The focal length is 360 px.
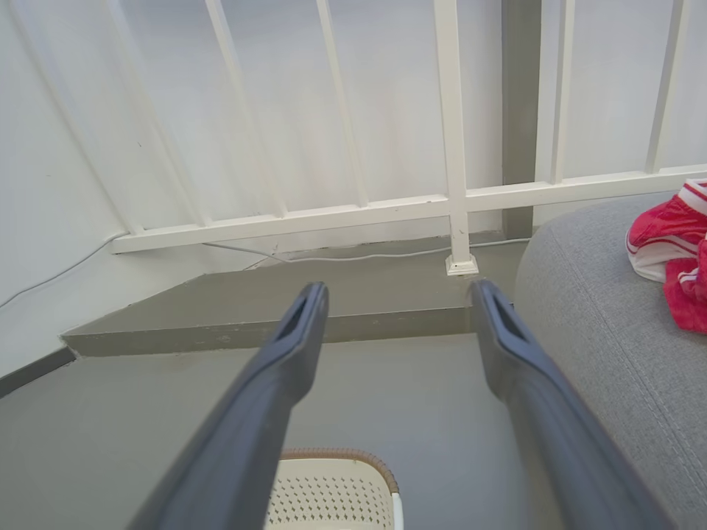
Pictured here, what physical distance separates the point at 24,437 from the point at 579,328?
105.1cm

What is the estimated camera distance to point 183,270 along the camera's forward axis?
107.5 centimetres

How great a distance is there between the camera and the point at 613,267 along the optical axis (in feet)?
1.089

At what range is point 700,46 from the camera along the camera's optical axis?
0.703 m

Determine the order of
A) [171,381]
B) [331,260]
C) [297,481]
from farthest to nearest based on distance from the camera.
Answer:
[331,260]
[171,381]
[297,481]

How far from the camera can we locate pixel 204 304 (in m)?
0.954

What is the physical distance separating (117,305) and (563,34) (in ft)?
3.906

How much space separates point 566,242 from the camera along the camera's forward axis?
0.405 m

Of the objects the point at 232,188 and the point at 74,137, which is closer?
the point at 74,137

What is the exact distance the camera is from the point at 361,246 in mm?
1051

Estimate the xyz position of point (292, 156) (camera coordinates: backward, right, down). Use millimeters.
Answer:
(-1016, -165, -301)

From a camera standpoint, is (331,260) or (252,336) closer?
(252,336)

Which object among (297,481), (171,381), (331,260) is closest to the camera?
(297,481)

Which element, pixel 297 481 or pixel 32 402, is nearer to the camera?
pixel 297 481

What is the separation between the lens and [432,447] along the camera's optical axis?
1.842 feet

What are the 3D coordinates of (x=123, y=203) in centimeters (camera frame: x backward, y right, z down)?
(-90.4, -54.9, -14.8)

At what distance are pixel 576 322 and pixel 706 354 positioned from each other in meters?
0.109

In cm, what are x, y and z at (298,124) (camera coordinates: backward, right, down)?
(-96.8, -14.2, -37.4)

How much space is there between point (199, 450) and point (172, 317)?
96.6 cm

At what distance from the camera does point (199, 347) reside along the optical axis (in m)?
0.897

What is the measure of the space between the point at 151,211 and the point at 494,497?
98.6 cm

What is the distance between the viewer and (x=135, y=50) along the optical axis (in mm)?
719

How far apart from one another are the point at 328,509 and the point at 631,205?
0.551 m
